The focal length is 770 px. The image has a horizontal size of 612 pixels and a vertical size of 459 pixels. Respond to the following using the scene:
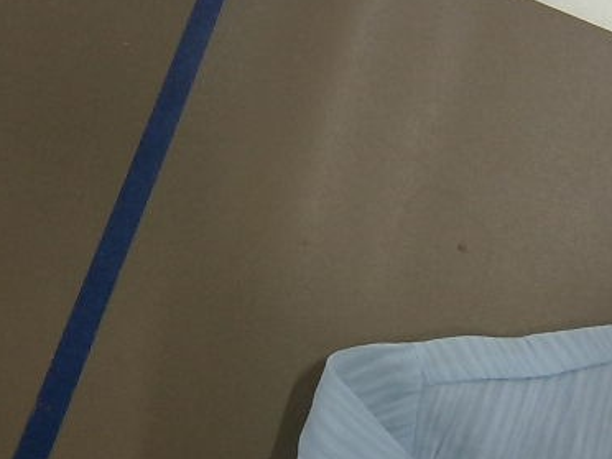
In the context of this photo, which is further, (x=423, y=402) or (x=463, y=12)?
(x=463, y=12)

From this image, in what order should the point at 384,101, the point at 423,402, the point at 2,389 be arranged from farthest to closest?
the point at 384,101, the point at 423,402, the point at 2,389

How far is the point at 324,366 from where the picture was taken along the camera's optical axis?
265 mm

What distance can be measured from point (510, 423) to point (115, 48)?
0.646 ft

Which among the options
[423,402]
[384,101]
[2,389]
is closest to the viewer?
[2,389]

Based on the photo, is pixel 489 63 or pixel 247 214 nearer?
pixel 247 214

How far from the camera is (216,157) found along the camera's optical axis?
0.278m

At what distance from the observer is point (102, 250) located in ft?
0.863

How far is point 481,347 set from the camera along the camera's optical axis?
0.914 ft

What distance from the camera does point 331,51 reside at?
0.296 m

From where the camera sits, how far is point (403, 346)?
273mm

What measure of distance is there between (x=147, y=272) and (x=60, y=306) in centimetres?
3.0

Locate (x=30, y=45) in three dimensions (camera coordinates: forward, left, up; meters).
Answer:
(0.274, 0.097, 0.065)

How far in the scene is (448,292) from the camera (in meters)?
0.283

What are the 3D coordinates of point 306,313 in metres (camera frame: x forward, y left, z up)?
(0.271, 0.000, -0.030)

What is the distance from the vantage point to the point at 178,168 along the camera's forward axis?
27.4 cm

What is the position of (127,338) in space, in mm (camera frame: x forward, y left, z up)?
(258, 59, -36)

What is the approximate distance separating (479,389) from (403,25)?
14.5cm

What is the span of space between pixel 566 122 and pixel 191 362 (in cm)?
17.7

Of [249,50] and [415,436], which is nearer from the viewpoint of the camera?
[415,436]

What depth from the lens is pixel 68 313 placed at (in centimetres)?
25.6

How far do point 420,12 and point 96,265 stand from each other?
0.527 ft

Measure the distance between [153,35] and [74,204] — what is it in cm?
7.0
